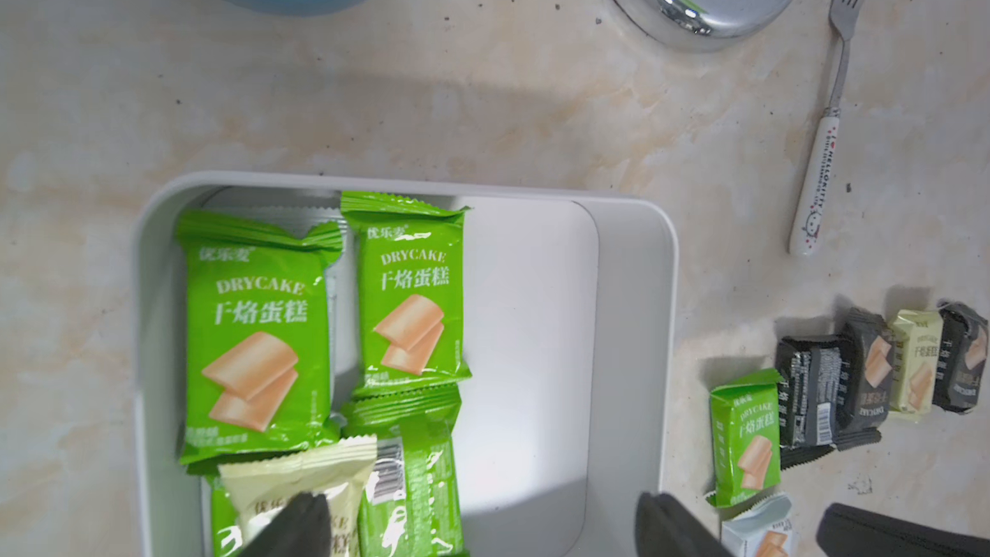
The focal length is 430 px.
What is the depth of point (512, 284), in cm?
20.6
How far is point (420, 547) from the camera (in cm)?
18.3
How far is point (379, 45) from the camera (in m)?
0.18
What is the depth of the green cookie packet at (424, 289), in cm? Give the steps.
Actual size ≈ 4.1 cm
Opposite edges: (359, 294), (462, 287)
Apparent size = sqrt((462 - 359)^2 + (294 - 287)^2) = 103 px
Depth = focal length * actual size / apparent size = 430 * 4.1 / 103 = 17.1 cm
